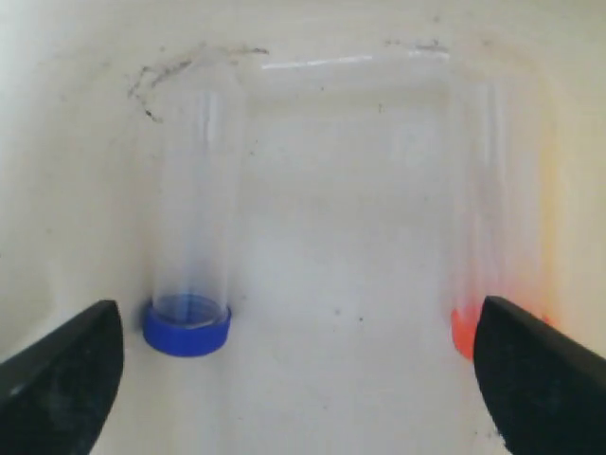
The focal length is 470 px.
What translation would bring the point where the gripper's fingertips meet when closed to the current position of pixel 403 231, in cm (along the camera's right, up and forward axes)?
(4.1, 2.3, 6.3)

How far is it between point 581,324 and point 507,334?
0.333 feet

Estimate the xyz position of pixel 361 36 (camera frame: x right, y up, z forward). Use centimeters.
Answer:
(2.1, 6.0, 16.5)

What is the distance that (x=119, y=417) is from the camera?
214 millimetres

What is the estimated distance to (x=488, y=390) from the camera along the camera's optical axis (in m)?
0.113

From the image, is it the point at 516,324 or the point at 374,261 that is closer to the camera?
the point at 516,324

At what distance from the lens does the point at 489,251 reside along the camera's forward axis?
17.9 cm

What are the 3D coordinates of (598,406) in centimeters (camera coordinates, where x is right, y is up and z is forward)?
(4.8, -3.2, 7.5)

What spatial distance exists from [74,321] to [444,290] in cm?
13.5

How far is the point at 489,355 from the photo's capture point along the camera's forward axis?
112 mm

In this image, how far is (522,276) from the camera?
0.179 metres

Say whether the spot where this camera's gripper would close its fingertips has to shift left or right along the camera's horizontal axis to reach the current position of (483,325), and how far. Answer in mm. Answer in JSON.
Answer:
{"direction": "right", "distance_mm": 45}

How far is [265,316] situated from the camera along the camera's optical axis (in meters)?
0.196

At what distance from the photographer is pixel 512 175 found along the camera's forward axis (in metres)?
0.173

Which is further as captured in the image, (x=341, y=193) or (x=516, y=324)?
(x=341, y=193)

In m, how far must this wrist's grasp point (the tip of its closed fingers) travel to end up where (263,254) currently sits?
0.074

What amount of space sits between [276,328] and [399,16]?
129 mm

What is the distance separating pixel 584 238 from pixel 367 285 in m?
0.082

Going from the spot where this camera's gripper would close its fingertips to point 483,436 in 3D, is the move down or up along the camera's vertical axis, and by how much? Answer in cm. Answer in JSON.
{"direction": "down", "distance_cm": 6.5}

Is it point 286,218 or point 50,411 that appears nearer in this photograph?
point 50,411

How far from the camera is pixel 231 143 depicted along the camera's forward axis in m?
0.182

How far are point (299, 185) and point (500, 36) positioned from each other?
89 millimetres

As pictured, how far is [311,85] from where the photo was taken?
0.176 meters

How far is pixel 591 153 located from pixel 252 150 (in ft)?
0.408

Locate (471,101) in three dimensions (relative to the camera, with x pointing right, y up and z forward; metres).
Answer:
(0.062, 0.039, 0.172)
